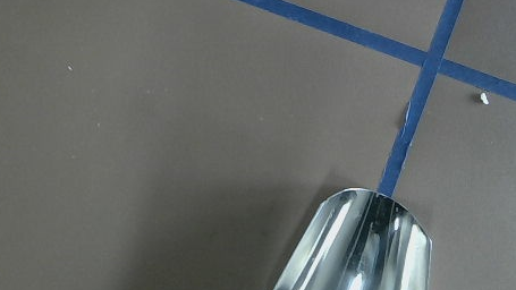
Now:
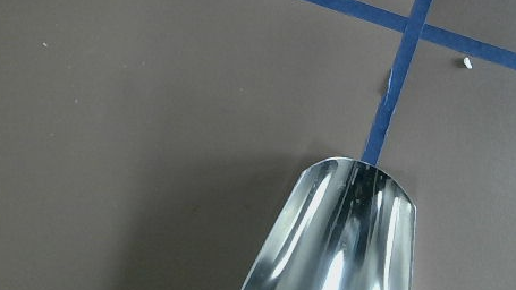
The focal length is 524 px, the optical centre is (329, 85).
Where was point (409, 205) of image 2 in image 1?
[425, 239]
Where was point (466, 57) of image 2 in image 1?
[483, 92]
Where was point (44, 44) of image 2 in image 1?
[69, 68]
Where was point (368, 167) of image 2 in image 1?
[384, 198]
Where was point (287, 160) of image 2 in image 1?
[305, 189]
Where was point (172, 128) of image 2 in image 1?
[193, 154]
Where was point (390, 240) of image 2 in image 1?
[406, 273]
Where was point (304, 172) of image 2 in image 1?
[323, 203]
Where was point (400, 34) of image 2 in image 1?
[419, 68]
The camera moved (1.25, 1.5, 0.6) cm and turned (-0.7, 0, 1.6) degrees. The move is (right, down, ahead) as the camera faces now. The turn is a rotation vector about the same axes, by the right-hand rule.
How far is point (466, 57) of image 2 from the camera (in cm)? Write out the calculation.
In image 1: (483, 92)
Lens distortion: small
Corrected for the turn = (483, 92) rotated by (0.7, 0, -1.6) degrees = (483, 81)
Parallax in y = 81 − 57 = 24 px
Pixels from centre = 81 − 85 = -4 px
Depth = (focal length × move down − pixels from centre × move ahead) ÷ parallax = (524 × 1.5 − (-4) × 0.6) ÷ 24 = (786 − (-2.4)) ÷ 24 = 788.4 ÷ 24 = 32.9 cm
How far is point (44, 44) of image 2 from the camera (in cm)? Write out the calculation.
In image 1: (69, 68)
Lens distortion: small
Corrected for the turn = (69, 68) rotated by (0.7, 0, -1.6) degrees = (68, 69)
Parallax in y = 69 − 44 = 25 px
Pixels from centre = 69 − 85 = -16 px
Depth = (focal length × move down − pixels from centre × move ahead) ÷ parallax = (524 × 1.5 − (-16) × 0.6) ÷ 25 = (786 − (-9.6)) ÷ 25 = 795.6 ÷ 25 = 31.8 cm
